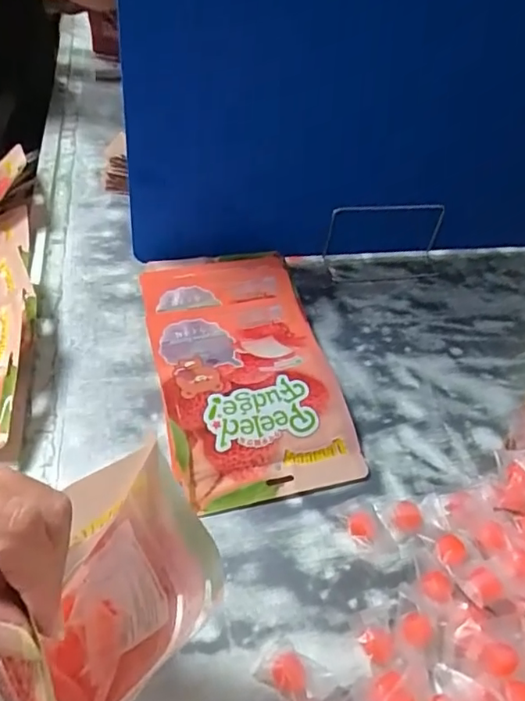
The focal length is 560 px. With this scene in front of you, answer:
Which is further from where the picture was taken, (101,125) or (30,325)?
(101,125)

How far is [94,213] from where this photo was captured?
747 millimetres

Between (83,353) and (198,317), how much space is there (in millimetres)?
118

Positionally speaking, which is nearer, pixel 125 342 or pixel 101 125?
pixel 125 342

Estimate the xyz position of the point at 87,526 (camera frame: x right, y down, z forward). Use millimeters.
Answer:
(-69, 69, 220)

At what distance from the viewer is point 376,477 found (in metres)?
0.48

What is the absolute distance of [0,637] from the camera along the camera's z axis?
0.17m

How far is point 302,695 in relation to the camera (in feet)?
1.12

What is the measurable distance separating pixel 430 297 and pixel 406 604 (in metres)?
0.39

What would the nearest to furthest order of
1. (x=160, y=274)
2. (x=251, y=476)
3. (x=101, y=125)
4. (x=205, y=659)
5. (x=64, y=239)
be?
(x=205, y=659), (x=251, y=476), (x=160, y=274), (x=64, y=239), (x=101, y=125)

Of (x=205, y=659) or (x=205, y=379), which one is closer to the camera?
(x=205, y=659)

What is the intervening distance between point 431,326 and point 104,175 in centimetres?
50.0

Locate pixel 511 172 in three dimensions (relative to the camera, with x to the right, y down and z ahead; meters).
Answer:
(0.282, -0.201, 0.636)

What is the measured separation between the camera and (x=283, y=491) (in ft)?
1.50

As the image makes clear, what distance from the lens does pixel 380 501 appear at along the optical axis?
1.509 ft

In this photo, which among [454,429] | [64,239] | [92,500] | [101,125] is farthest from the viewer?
[101,125]

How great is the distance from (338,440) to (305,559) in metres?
0.11

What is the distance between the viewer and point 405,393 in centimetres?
55.6

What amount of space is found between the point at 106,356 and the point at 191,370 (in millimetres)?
99

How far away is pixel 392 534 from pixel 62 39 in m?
1.25

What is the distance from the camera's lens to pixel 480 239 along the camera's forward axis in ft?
2.44

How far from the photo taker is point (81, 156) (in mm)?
847

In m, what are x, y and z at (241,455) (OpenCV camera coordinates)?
(-0.018, 0.087, 0.466)
